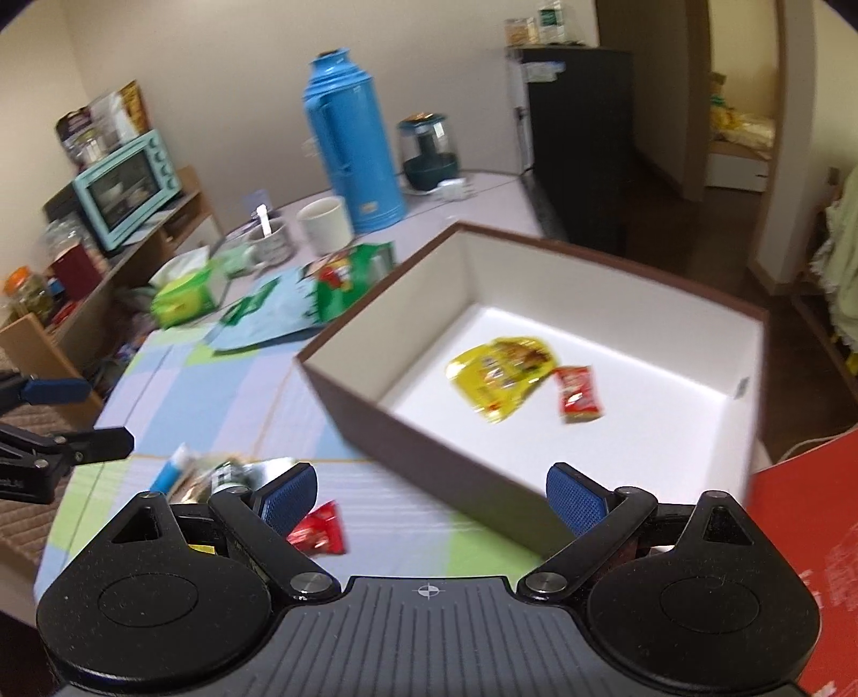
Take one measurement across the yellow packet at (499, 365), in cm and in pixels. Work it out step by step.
Real size: about 7.6 cm
Opposite edges: (480, 345), (528, 396)
Apparent size = sqrt((528 - 480)^2 + (396 - 345)^2) = 70 px
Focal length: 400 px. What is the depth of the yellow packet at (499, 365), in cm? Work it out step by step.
Distance from the camera = focal length * real size / apparent size = 400 * 7.6 / 70 = 43.4 cm
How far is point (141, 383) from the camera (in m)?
0.545
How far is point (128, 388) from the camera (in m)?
0.545
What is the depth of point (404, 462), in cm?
31.8
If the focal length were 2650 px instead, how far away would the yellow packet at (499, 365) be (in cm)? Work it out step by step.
Distance from the camera = focal length * real size / apparent size = 2650 * 7.6 / 70 = 287.7 cm
